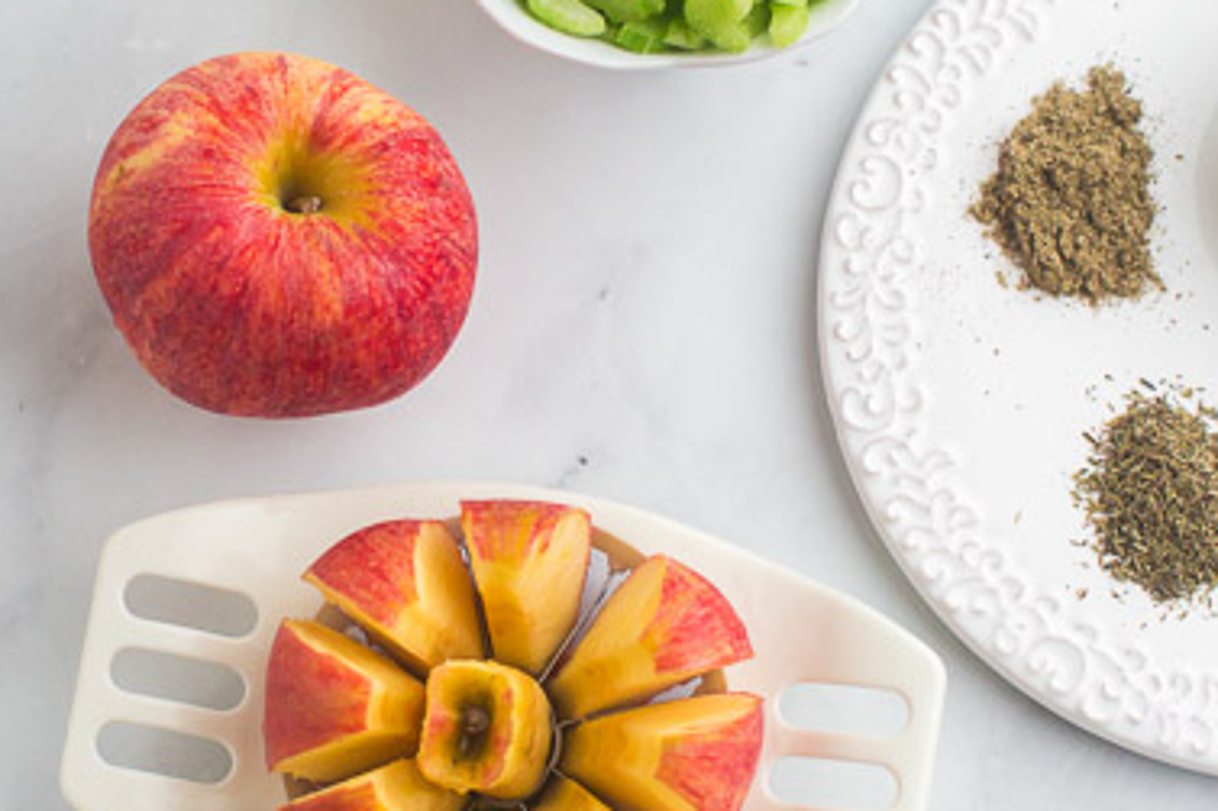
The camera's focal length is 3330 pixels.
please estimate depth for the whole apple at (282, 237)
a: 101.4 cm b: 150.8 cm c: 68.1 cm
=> c
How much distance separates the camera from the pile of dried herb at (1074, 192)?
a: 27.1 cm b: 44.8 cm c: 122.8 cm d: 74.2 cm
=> d
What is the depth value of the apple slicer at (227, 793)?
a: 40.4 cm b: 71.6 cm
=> b
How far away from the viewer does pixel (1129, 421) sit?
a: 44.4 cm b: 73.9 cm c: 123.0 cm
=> b
